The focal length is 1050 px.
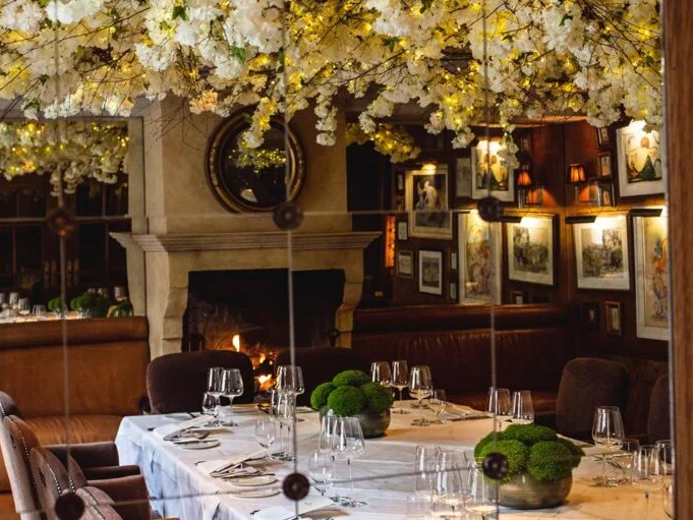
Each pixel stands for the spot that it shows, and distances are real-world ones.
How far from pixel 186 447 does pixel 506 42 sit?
181 centimetres

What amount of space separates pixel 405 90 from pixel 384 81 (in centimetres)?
10

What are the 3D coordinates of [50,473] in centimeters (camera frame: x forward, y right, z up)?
(269, -76, -55)

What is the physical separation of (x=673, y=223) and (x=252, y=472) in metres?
2.04

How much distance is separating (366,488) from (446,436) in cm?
92

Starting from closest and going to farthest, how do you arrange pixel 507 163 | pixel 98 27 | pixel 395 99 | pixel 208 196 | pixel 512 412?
pixel 98 27 < pixel 512 412 < pixel 395 99 < pixel 507 163 < pixel 208 196

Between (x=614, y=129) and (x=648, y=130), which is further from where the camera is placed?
(x=614, y=129)

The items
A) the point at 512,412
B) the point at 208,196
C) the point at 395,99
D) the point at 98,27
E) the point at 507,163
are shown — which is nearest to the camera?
the point at 98,27

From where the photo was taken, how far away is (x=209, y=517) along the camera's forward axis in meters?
3.10

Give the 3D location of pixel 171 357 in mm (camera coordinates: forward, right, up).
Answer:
(4940, -821, -458)

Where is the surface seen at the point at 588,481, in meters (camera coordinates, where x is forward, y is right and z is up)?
(3.19, 0.73, -0.67)

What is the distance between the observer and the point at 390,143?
25.2ft

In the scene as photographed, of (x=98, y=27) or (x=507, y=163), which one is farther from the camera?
(x=507, y=163)

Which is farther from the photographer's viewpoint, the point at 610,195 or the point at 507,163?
the point at 610,195

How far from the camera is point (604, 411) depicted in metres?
3.30

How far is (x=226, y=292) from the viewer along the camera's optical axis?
6.96 m

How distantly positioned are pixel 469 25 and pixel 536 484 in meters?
1.53

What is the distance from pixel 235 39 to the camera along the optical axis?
261 cm

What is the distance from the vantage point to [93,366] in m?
6.47

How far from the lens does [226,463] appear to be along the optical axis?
3.46 metres

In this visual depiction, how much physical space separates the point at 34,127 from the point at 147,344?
1562mm

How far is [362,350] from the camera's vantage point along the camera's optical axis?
675cm

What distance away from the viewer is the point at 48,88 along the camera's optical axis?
3.33 m
